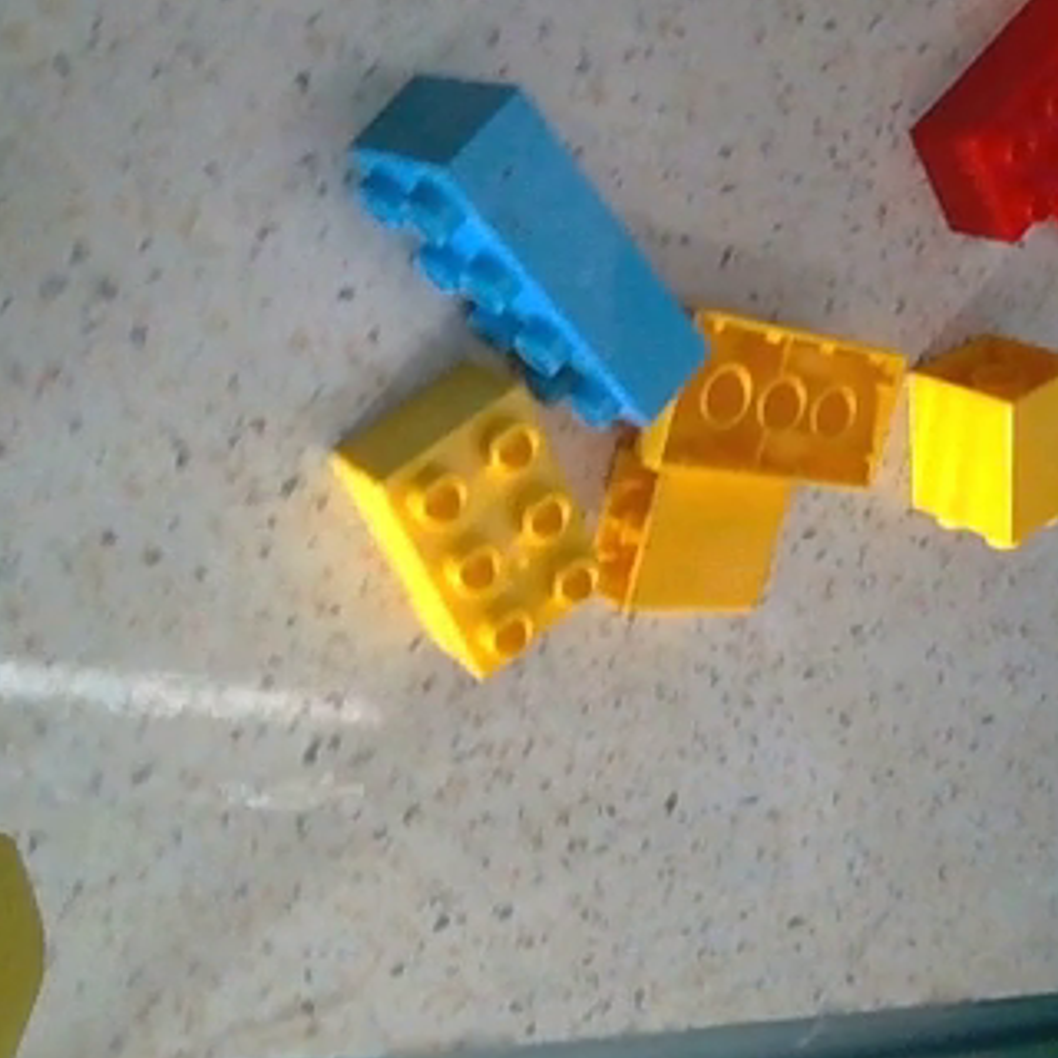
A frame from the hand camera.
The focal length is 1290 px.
Q1. Could you tell me the width of the blue brick in cm? Tell me briefly.
A1. The real width of the blue brick is roughly 2.8 cm.

Q2. What's the real length of the blue brick, longest dimension in cm? Tell me briefly.
A2. The real-world length of the blue brick comes to approximately 7.0 cm.

